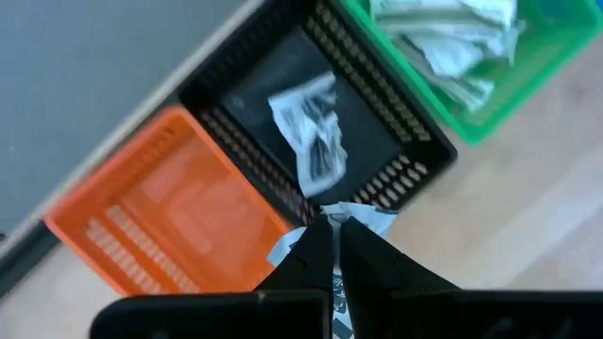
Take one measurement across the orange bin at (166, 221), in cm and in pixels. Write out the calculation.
Physical size ≈ 11.1 cm
Edge pixels: (111, 285), (239, 171)
Apparent size = sqrt((239 - 111)^2 + (285 - 171)^2) = 171 px
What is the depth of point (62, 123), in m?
0.232
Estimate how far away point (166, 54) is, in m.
0.229
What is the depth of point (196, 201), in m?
0.245
